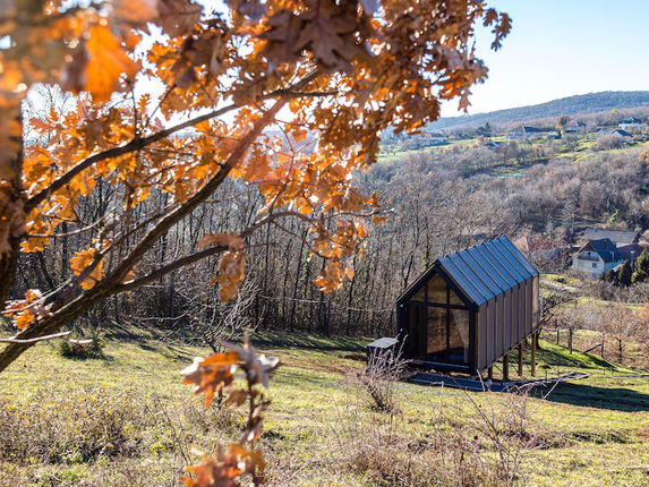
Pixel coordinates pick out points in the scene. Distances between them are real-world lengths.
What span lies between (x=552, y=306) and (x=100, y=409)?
22.3m

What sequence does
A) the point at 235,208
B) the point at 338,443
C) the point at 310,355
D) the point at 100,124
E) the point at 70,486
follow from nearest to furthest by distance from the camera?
the point at 100,124 < the point at 70,486 < the point at 338,443 < the point at 310,355 < the point at 235,208

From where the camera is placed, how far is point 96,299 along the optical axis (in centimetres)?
168

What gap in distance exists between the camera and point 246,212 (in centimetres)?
2260

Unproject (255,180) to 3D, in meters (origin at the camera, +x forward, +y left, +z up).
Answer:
(2.11, 0.25, 0.23)

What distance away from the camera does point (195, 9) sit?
1.29 metres

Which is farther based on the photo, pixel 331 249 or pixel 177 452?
pixel 177 452

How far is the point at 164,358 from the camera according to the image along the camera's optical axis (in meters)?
14.5

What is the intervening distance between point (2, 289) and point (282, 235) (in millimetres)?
25050

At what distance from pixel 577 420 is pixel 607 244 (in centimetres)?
5550

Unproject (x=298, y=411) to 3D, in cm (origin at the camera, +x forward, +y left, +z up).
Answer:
(810, 36, -238)

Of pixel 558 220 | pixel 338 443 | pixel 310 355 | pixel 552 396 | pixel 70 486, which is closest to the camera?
pixel 70 486

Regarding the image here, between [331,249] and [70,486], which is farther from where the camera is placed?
[70,486]

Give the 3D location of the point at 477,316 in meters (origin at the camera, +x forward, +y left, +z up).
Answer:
(12.83, -3.51, -1.68)

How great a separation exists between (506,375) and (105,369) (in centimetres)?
1126

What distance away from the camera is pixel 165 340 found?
1688cm

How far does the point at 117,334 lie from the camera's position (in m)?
17.8

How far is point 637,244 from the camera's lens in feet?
189

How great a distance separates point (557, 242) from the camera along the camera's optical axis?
2149 inches

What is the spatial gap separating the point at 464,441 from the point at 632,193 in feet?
243

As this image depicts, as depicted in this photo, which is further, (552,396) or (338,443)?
(552,396)

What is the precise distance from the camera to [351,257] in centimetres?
226

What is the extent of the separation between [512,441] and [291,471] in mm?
2139
